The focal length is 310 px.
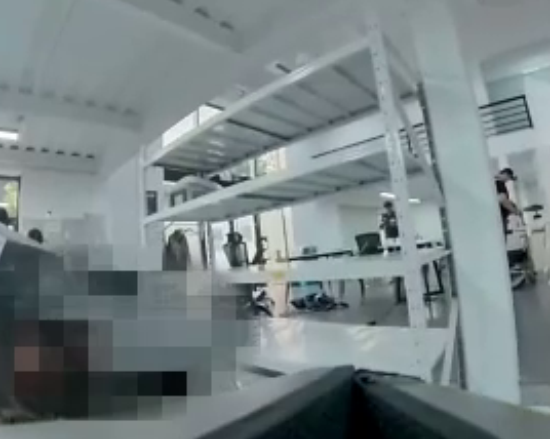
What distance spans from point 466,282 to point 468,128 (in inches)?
27.57

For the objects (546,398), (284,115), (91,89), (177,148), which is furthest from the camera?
(91,89)

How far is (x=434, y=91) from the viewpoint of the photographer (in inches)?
49.72

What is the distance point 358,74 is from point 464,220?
824 millimetres

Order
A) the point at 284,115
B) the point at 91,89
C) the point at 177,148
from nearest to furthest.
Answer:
the point at 284,115 → the point at 177,148 → the point at 91,89

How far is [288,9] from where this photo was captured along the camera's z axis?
2.024m

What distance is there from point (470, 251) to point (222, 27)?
242.2 cm

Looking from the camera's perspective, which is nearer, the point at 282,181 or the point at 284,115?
the point at 282,181

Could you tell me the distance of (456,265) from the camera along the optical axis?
3.891 ft

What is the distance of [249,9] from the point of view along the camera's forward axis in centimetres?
211.9

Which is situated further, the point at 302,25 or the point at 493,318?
the point at 302,25

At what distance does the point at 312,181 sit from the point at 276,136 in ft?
2.257

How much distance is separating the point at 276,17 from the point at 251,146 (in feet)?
3.331

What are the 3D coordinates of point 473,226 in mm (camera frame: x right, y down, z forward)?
(844, 36, 1148)

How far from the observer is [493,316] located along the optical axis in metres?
1.080

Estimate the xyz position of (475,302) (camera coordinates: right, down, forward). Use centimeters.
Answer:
(84.8, 37.5, 113.0)

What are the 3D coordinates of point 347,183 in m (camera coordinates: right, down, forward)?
(0.390, -0.196, 1.634)

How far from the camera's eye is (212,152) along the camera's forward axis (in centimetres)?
226.6

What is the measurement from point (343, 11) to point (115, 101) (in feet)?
9.022

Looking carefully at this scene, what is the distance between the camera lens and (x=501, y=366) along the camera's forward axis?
41.13 inches

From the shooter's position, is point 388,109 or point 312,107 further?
point 312,107

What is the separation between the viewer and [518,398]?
99.7 cm

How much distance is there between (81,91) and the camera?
3039 millimetres
